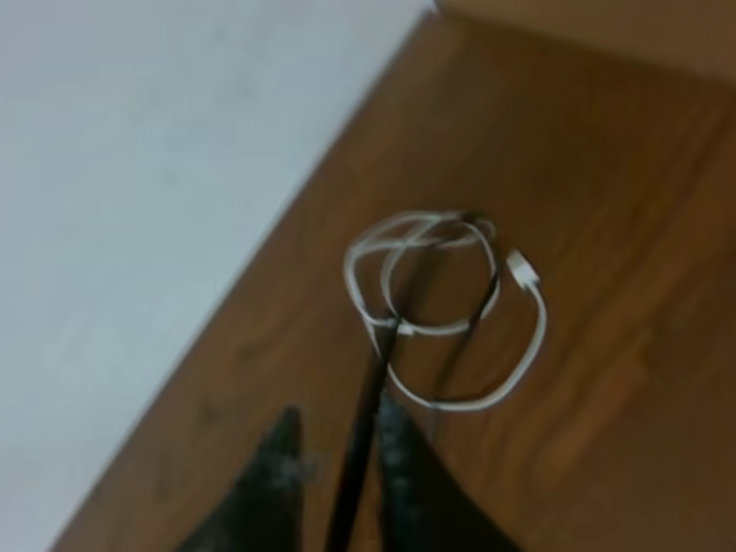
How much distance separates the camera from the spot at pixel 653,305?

12.7 inches.

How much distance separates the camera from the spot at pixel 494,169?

16.2 inches.

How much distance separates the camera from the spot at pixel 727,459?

11.0 inches.

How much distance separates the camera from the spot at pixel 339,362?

17.1 inches.

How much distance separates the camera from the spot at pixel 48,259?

15.5 inches.

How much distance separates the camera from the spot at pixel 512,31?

17.5 inches.

